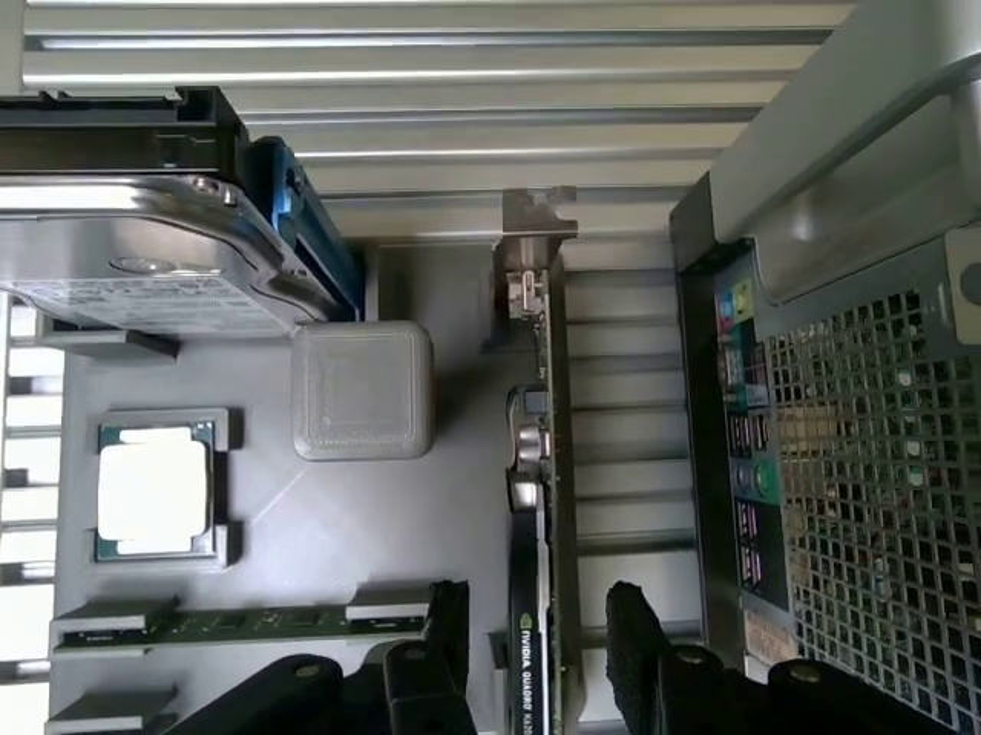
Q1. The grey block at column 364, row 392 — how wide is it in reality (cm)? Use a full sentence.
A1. In reality, the grey block at column 364, row 392 is 2.9 centimetres wide.

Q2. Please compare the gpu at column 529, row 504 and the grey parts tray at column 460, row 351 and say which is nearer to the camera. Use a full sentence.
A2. Out of the gpu at column 529, row 504 and the grey parts tray at column 460, row 351, closest to the camera is the gpu.

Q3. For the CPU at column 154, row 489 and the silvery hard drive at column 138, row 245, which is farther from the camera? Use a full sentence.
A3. Of the CPU at column 154, row 489 and the silvery hard drive at column 138, row 245, the one farther from the camera is the CPU.

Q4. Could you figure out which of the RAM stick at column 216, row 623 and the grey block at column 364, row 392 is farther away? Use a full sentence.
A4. Depth comparison of the RAM stick at column 216, row 623 and the grey block at column 364, row 392: the farther is the RAM stick.

